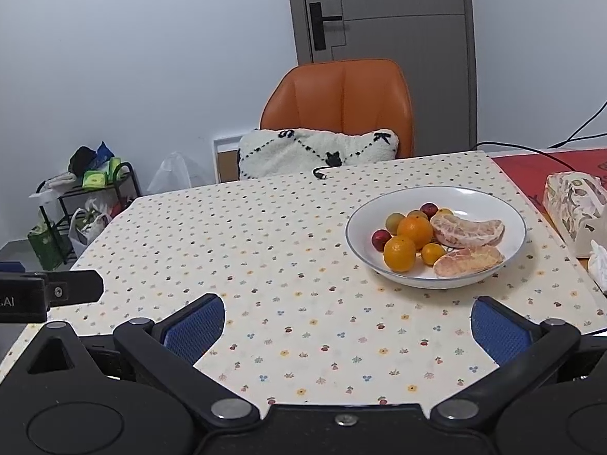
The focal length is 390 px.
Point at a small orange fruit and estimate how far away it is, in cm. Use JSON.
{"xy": [399, 252], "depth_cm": 40.3}
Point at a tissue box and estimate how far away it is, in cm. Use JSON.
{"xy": [583, 210], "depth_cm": 39.1}
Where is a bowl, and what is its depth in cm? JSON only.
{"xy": [468, 203], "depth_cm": 49.8}
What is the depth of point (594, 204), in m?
0.39
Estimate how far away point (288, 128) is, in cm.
116.3
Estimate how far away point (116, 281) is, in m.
0.46
